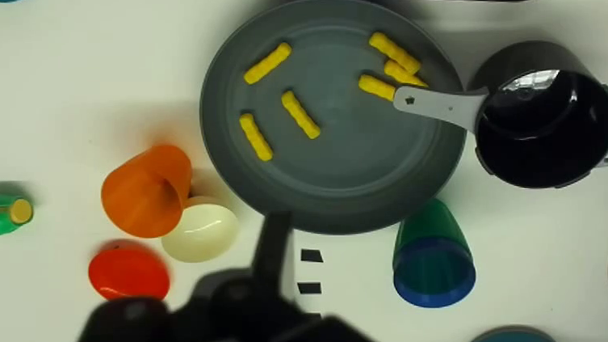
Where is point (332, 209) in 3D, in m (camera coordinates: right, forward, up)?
(0.030, 0.621, -0.040)

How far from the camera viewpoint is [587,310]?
67.8 centimetres

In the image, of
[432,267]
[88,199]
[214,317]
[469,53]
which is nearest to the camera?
[214,317]

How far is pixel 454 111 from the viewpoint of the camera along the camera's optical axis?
1.587 ft

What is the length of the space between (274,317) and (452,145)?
472 millimetres

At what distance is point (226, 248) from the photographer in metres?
0.643

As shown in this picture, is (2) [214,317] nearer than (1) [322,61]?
Yes

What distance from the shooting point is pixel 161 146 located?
61.6 centimetres

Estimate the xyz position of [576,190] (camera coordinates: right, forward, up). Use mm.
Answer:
(279, 592, -20)

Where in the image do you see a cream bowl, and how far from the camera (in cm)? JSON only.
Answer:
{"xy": [201, 229], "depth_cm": 65.5}

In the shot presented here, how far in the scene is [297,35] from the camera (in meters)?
0.538

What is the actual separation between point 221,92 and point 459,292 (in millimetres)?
294

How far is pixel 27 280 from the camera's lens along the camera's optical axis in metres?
0.753

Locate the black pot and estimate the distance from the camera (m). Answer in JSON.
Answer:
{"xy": [543, 120], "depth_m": 0.545}

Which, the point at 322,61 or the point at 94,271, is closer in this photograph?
the point at 322,61

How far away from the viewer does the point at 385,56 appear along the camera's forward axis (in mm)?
538

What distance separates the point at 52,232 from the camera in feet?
2.313

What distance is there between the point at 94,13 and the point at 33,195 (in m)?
0.239

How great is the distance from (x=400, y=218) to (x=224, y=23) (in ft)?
0.837
